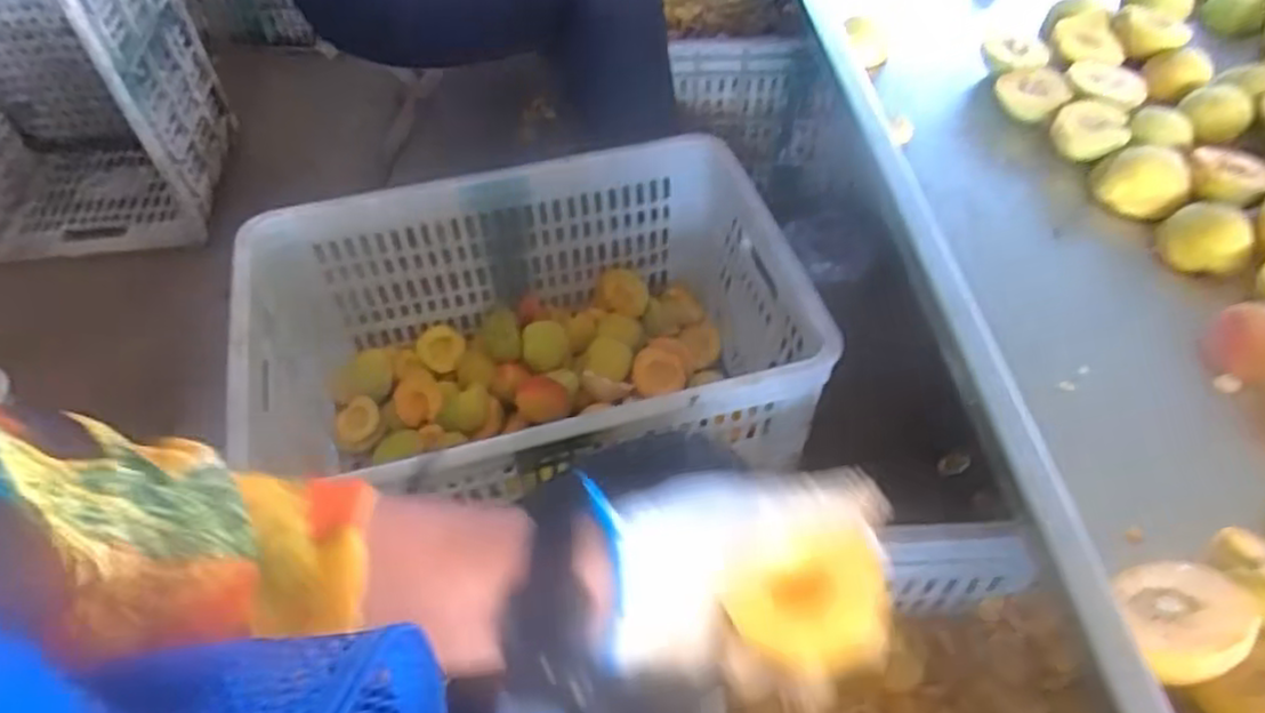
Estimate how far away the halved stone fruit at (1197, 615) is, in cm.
37.7
